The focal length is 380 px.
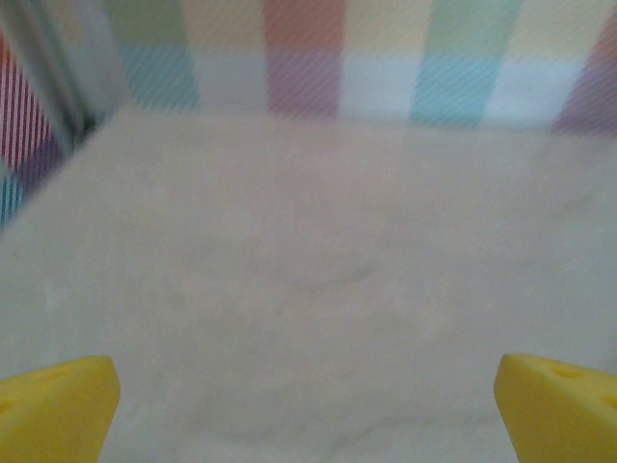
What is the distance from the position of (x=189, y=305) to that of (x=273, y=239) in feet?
0.288

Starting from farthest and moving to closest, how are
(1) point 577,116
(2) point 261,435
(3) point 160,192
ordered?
(1) point 577,116
(3) point 160,192
(2) point 261,435

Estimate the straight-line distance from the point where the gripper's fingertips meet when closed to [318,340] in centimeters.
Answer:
16.7

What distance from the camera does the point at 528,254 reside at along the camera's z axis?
0.311 m

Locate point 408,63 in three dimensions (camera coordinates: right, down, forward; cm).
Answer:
(11.8, -19.0, 42.3)

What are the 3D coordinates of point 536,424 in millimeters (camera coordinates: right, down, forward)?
(49, 41, 79)

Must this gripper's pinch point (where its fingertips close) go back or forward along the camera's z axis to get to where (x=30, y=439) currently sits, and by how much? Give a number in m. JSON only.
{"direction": "back", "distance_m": 0.026}

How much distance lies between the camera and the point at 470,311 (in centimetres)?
27.2

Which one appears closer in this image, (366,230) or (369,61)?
(366,230)

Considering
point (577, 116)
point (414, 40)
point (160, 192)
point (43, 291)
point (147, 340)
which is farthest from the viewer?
point (577, 116)

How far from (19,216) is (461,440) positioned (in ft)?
1.294

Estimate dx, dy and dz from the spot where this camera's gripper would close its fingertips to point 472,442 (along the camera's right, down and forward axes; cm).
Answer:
(9.5, 8.2, 11.8)

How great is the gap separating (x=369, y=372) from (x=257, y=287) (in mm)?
101

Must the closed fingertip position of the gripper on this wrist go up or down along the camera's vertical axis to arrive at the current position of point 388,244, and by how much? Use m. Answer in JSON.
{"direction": "up", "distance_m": 0.025}

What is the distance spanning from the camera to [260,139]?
17.14 inches

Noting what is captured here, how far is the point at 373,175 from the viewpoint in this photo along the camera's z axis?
38.7 centimetres

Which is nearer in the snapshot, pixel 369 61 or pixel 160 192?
pixel 160 192

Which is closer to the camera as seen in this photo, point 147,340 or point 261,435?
point 261,435

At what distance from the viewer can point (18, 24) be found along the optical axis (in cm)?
39.9

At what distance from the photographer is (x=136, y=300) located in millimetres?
277

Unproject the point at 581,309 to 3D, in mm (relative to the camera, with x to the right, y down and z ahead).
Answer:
(203, 56, 273)

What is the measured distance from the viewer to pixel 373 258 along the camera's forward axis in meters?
0.306

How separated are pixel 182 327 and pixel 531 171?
1.222 ft

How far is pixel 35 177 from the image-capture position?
44.0cm

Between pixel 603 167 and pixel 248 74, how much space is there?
1.333 ft

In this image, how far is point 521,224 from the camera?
33.6cm

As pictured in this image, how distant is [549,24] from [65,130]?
0.572 meters
